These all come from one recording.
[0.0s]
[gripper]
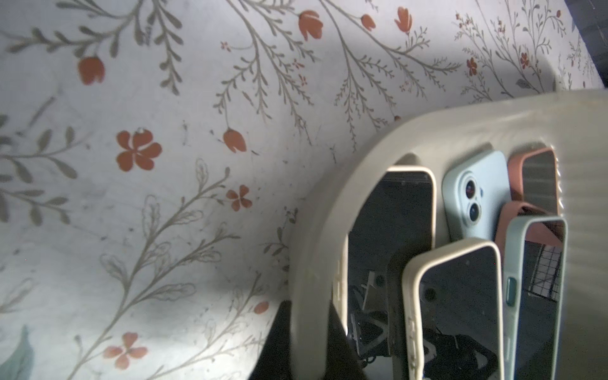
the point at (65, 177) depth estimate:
8.0 cm.
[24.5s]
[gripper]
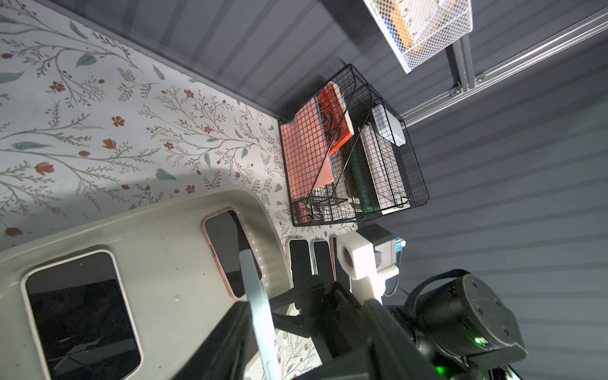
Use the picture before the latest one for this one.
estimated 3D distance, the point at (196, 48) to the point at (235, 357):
13.9 cm.
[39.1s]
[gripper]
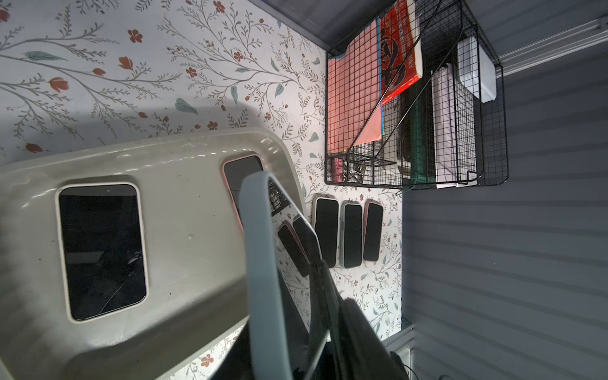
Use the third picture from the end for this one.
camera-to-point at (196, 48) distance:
9.6 cm.
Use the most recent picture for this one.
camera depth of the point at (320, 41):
49.2 cm.
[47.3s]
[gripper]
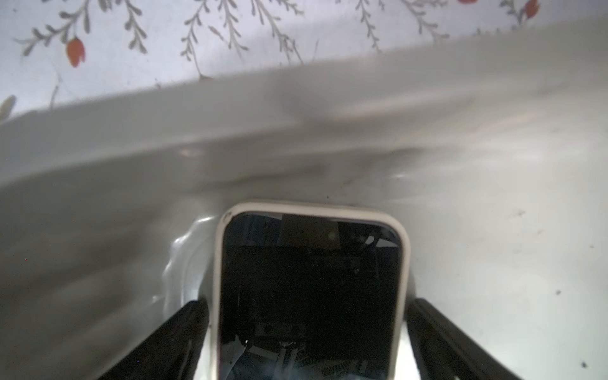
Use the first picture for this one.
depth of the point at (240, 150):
10.6 cm.
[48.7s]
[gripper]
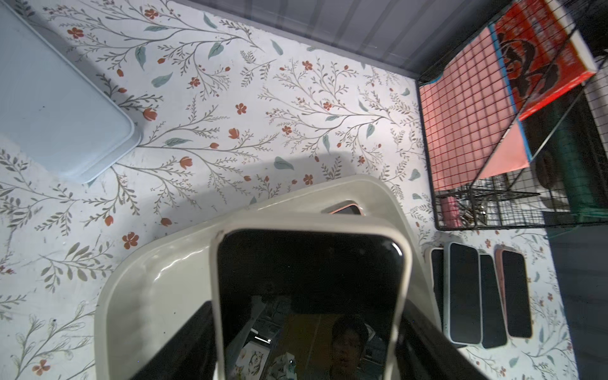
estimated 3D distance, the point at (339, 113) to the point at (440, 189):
22.6 cm.
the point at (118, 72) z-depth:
27.6 cm.
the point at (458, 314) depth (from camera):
35.1 cm.
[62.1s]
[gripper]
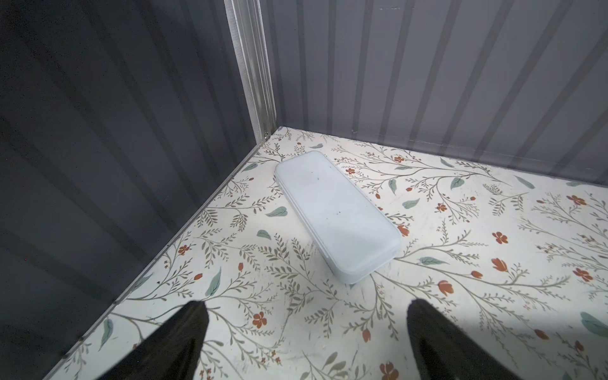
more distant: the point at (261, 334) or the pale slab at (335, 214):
The pale slab at (335, 214).
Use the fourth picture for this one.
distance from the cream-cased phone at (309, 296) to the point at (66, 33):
14.3 cm.
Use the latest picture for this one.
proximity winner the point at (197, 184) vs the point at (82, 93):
The point at (82, 93).
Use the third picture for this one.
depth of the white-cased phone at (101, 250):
25.6 cm.
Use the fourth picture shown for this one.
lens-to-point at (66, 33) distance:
8.8 cm.
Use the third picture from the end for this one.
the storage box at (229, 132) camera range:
9.1 cm.
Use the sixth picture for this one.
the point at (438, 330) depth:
7.4 cm.
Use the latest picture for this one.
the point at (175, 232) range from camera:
35.7 cm.
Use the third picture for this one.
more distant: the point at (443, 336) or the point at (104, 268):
The point at (443, 336).
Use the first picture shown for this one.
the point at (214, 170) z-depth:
10.1 cm.
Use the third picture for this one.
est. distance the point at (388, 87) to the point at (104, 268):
48.1 cm.
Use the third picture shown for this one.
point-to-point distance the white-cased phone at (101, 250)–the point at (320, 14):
52.3 cm.
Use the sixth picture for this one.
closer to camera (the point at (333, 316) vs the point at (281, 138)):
The point at (333, 316).
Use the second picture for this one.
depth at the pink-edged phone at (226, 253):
39.4 cm.
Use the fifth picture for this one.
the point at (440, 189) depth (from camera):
39.1 cm.
